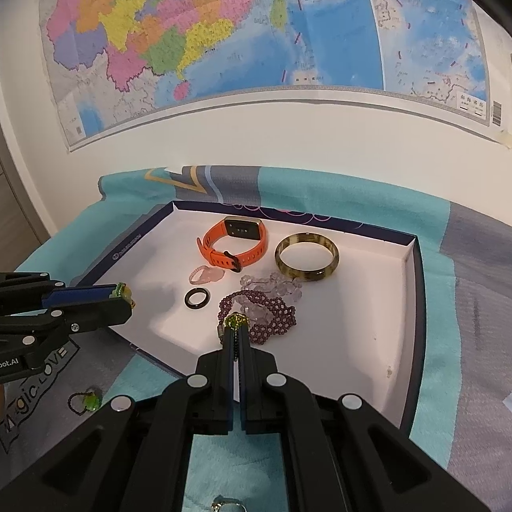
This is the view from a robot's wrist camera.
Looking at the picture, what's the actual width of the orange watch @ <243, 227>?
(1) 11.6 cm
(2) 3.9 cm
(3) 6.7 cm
3
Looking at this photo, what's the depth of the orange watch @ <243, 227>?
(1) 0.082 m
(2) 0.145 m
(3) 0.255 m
3
